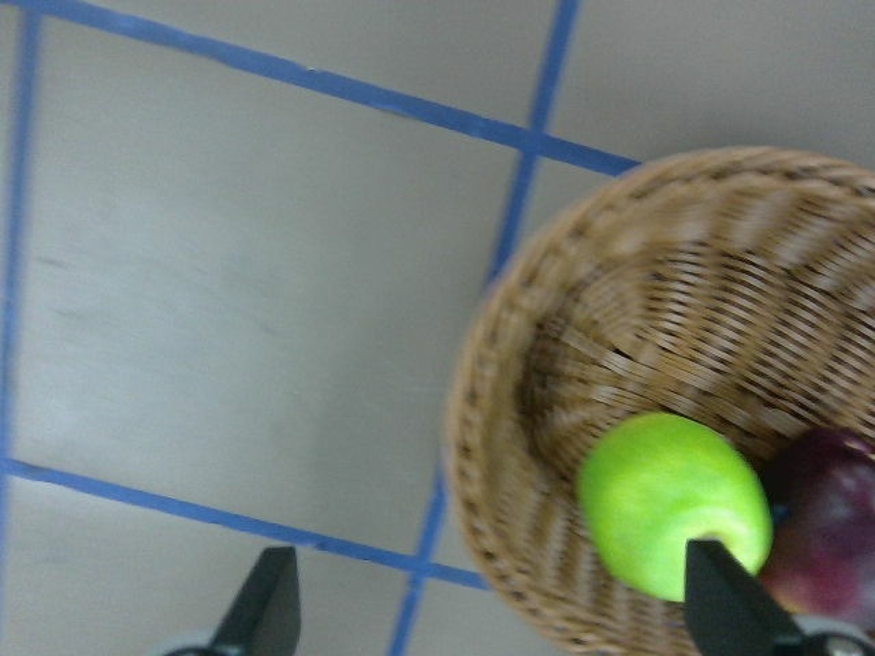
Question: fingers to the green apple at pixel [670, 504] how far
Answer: 145 millimetres

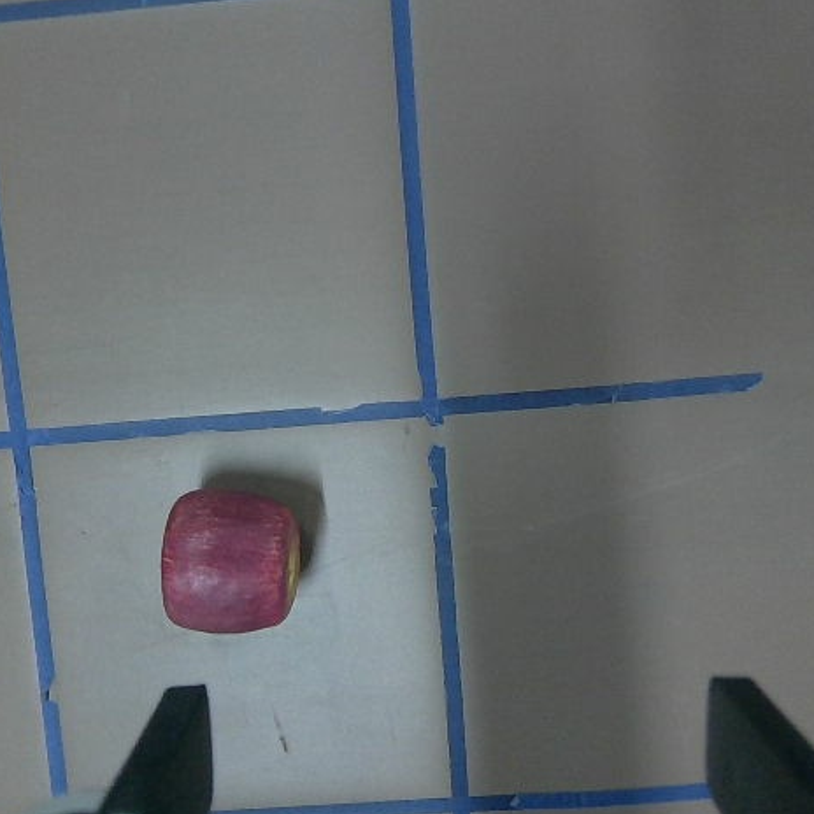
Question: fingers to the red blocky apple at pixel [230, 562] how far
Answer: 264 millimetres

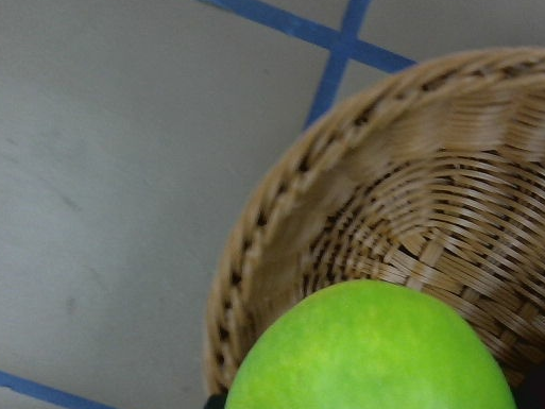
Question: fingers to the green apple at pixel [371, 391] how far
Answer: 33 millimetres

